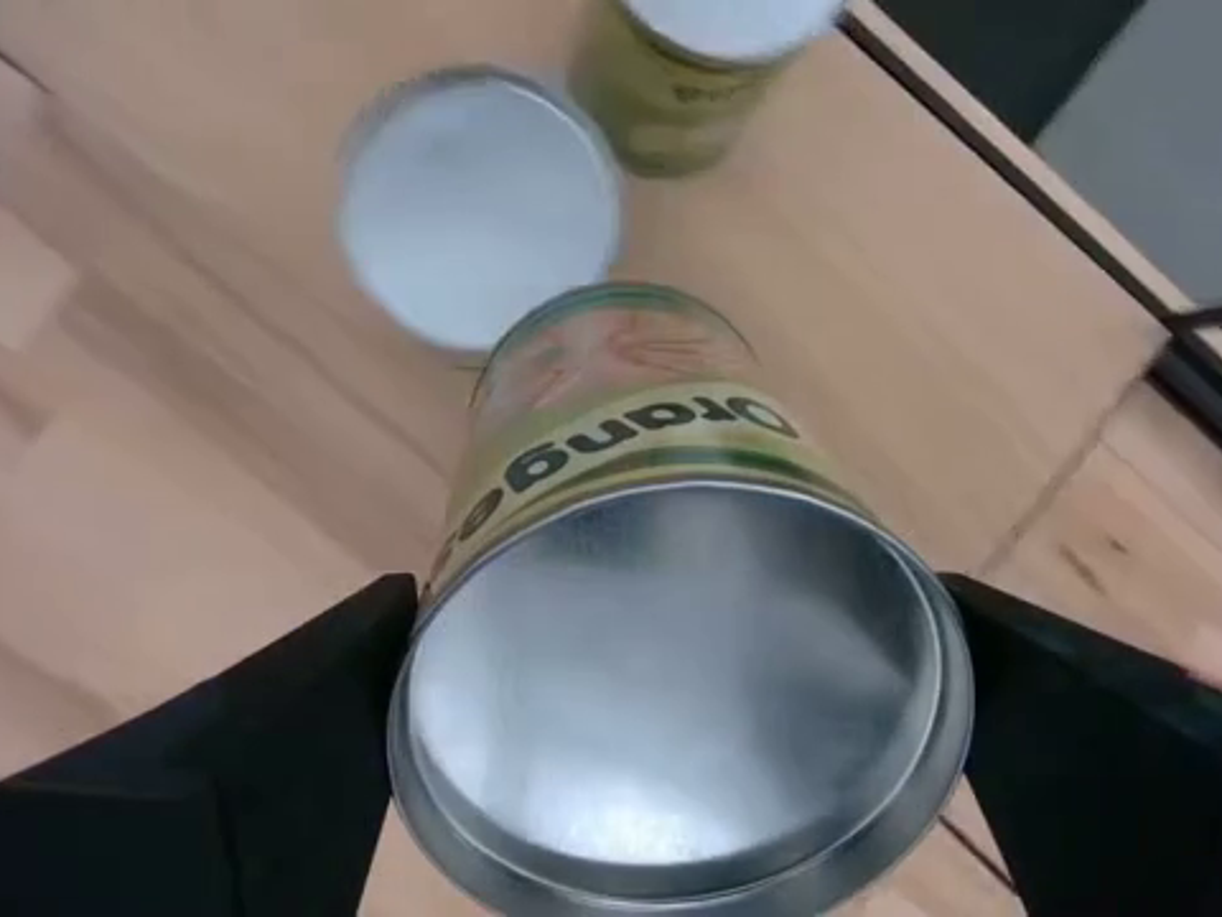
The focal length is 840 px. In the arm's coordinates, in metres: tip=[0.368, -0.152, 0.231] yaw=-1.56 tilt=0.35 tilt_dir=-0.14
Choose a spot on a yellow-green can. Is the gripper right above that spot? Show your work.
Yellow-green can: at (670, 612)
Spot straight below the gripper: (684, 608)
Offset right in the picture ≈ -0.004 m
Offset up in the picture ≈ 0.001 m
Picture right, in the arm's axes = (cos(yaw), sin(yaw)) = (cos(-1.56), sin(-1.56)) = (0.011, -1.000)
Picture up, in the arm's axes = (-sin(yaw), cos(yaw)) = (1.000, 0.011)
Move = offset right × picture right + offset up × picture up = -0.004 × (0.011, -1.000) + 0.001 × (1.000, 0.011) = (0.001, 0.004) m
Target = tip + move = (0.368, -0.152) + (0.001, 0.004) = (0.369, -0.148) m
Length of the move = √(0.001² + 0.004²) = 0.004 m
Lined up (within 0.02 m)? 0.004 < 0.02, so yes
